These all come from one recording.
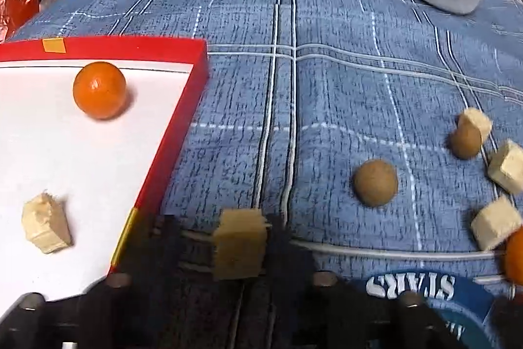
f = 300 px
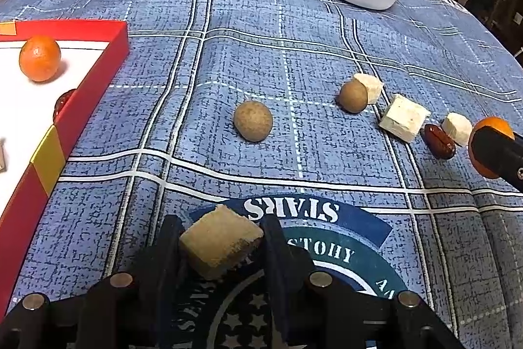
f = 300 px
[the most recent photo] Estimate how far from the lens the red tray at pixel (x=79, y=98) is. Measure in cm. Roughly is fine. 14
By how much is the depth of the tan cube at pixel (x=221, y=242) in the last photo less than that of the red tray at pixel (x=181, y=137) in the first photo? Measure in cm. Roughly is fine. 5
